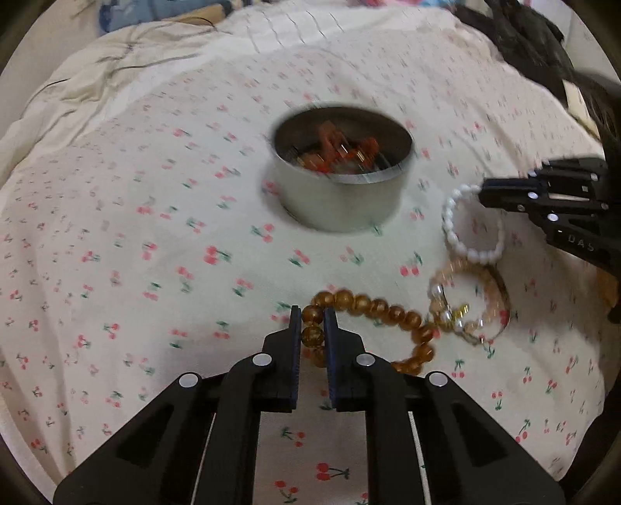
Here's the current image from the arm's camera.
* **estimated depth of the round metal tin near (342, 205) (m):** 0.14
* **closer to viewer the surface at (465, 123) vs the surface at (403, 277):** surface at (403, 277)
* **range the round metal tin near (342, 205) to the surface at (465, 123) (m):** 0.22
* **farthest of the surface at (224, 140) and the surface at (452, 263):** surface at (224, 140)
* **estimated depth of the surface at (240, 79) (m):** 0.27
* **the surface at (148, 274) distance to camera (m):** 0.15
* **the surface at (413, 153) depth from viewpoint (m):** 0.13
